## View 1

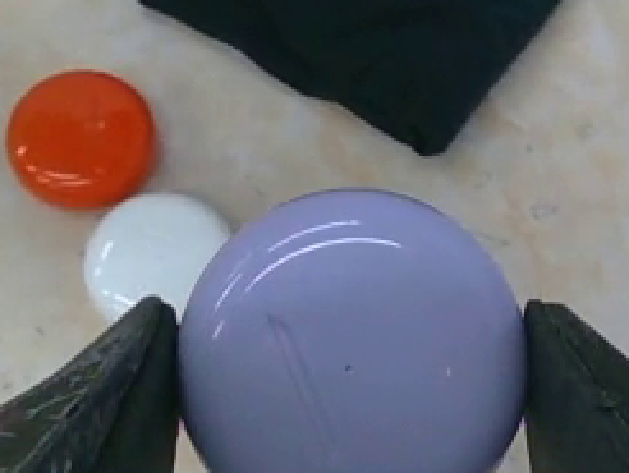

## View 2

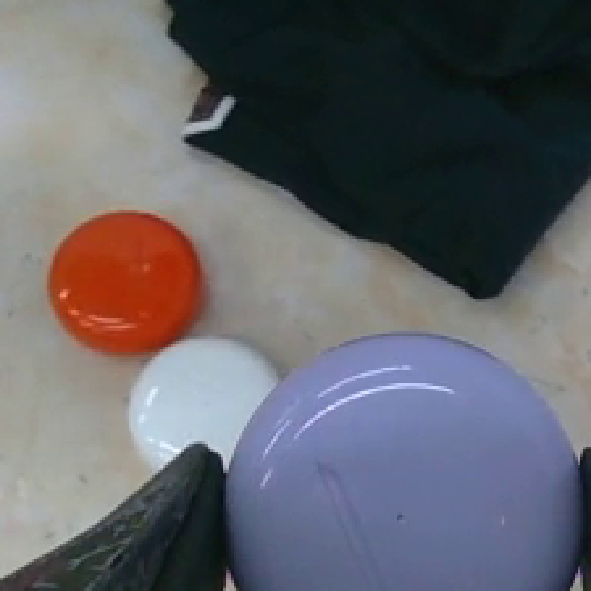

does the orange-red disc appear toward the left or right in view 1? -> left
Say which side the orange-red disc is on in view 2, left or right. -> left
